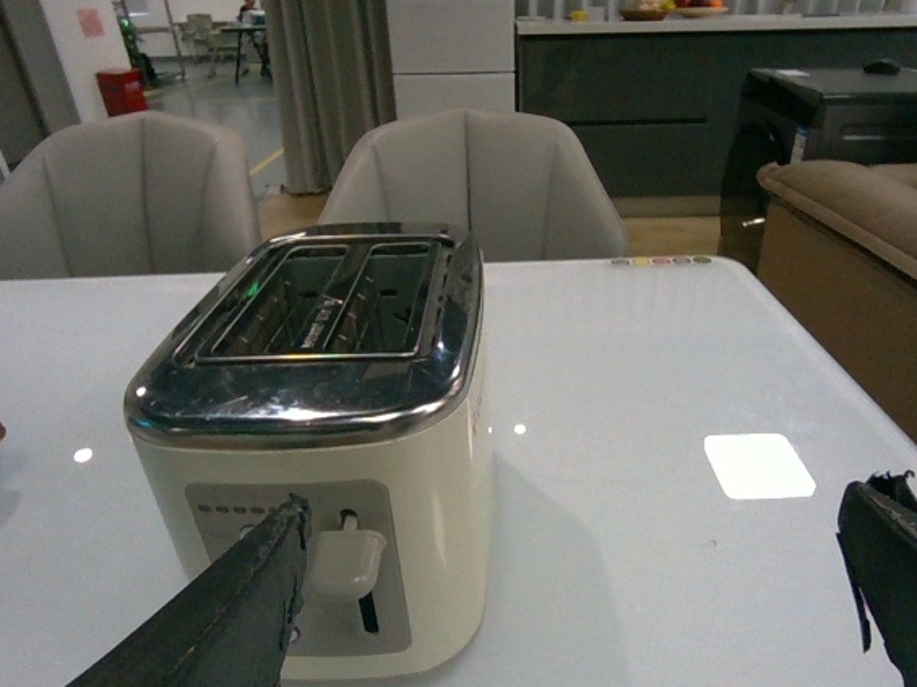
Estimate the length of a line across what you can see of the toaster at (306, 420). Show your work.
Physical size ≈ 27.1 cm
Edges: (299, 232), (318, 682)
Size in the image = √((318 − 299)² + (682 − 232)²) = 450 px
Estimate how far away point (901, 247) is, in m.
1.183
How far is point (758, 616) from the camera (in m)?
0.390
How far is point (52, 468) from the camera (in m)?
0.521
